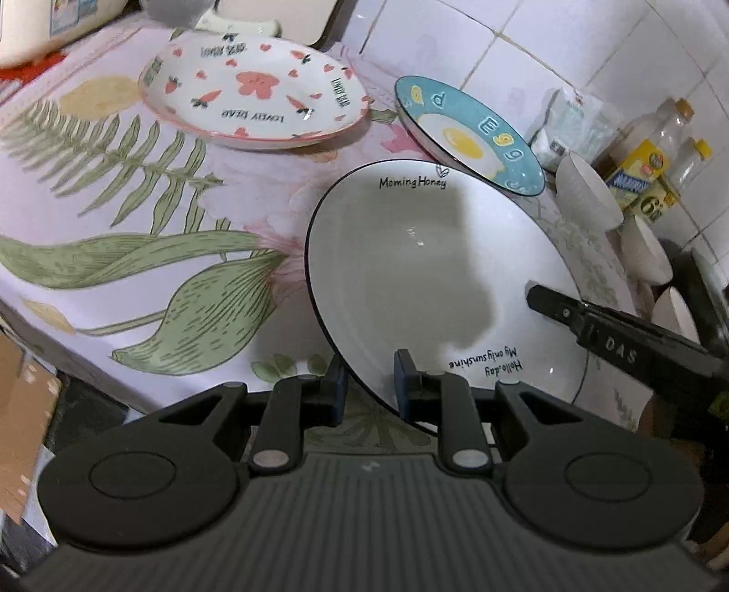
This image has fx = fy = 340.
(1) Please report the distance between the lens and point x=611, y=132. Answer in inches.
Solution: ~15in
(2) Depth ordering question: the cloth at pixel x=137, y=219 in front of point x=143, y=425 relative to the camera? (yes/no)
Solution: no
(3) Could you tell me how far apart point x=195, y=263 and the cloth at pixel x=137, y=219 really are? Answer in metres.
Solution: ~0.05m
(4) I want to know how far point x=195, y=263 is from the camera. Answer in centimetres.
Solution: ~17cm
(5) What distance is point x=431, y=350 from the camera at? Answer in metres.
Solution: ~0.19m
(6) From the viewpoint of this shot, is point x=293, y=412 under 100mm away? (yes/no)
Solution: yes
